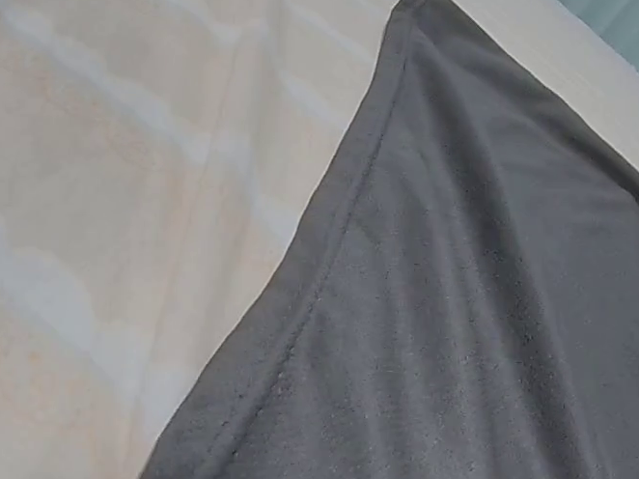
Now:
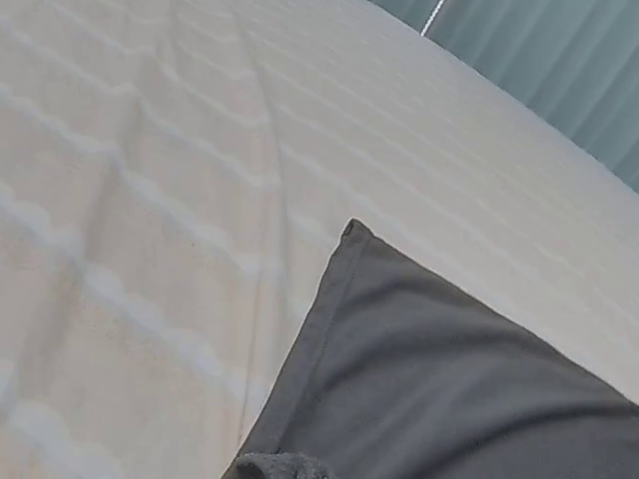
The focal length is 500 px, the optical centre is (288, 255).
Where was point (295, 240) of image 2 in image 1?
[290, 24]
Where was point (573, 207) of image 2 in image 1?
[604, 88]
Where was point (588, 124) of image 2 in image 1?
[613, 28]
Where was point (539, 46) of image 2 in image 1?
out of view
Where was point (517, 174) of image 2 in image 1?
[546, 43]
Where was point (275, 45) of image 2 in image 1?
out of view
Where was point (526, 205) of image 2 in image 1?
[556, 70]
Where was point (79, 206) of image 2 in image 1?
out of view
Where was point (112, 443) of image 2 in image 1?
out of view
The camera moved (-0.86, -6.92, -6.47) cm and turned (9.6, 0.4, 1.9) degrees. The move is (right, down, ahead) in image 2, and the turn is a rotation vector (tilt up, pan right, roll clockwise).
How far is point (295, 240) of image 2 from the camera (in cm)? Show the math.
In image 1: (290, 24)
Lens distortion: too large to triangulate
Estimated depth ≈ 33.1 cm
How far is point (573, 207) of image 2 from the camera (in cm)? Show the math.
In image 1: (604, 88)
Lens distortion: too large to triangulate
Estimated depth ≈ 72.3 cm
